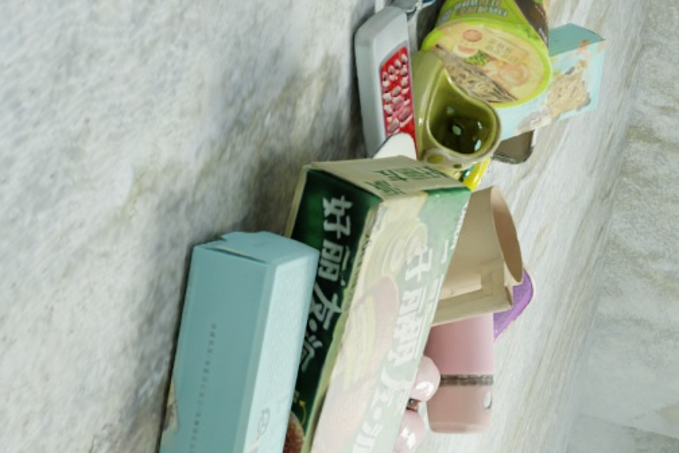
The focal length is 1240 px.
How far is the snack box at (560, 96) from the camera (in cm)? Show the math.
Endpoints: (584, 27), (505, 140)
Physical span: about 13.1 cm
Span in the image = sqrt((584 - 505)^2 + (140 - 27)^2) = 138 px
Depth = focal length * physical span / span in the image = 1240 * 13.1 / 138 = 117.7 cm
